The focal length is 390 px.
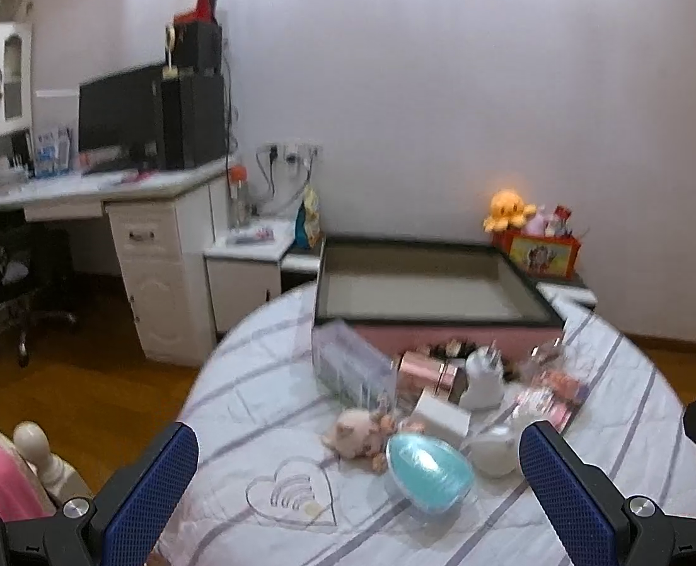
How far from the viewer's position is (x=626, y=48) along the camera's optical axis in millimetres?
1106

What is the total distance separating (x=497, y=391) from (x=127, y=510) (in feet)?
1.132

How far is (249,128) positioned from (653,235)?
192.1 centimetres

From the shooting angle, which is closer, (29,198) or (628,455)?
(628,455)

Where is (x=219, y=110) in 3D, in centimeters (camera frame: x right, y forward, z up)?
(-51.9, 140.6, 70.3)

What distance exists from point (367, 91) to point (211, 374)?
1361mm

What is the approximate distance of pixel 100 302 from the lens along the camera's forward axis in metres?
1.843

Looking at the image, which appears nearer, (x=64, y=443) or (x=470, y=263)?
(x=470, y=263)

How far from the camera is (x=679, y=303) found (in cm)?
152.4

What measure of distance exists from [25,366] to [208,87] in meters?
1.476

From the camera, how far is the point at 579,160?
4.518 ft

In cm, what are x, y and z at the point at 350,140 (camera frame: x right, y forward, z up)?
(1.0, 151.6, 58.3)

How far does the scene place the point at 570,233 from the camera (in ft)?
4.688

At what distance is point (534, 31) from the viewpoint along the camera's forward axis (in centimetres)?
118.3

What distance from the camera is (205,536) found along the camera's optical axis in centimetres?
22.4

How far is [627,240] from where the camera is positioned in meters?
1.470

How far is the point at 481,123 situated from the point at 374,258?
1113 mm

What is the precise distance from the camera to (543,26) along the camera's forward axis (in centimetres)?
116.3

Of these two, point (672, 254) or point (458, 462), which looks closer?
point (458, 462)

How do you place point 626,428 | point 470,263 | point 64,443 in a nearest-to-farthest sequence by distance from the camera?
point 626,428, point 470,263, point 64,443

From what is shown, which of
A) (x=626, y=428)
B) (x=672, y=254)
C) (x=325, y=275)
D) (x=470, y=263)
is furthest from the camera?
(x=672, y=254)

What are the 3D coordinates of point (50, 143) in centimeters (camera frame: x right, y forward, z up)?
(-170.4, 164.0, 83.7)

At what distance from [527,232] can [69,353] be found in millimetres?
2037
